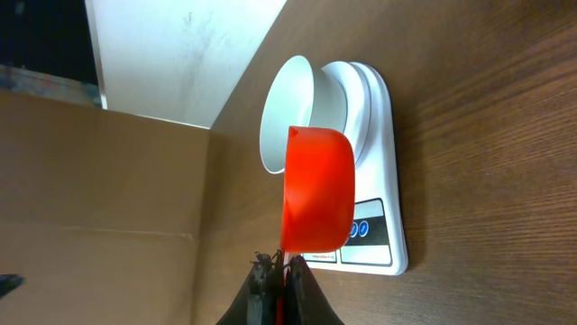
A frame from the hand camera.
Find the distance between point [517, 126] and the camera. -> 0.181 metres.
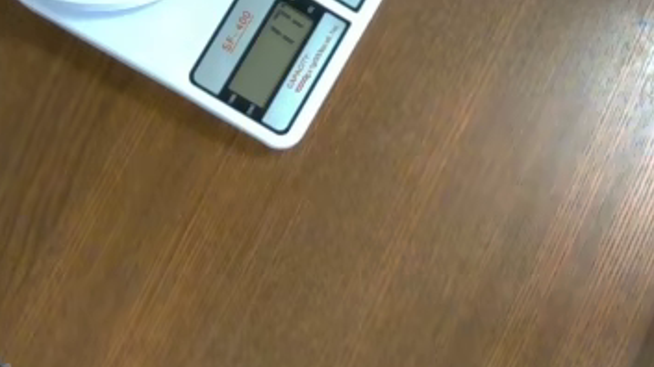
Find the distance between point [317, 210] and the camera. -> 0.309 metres.
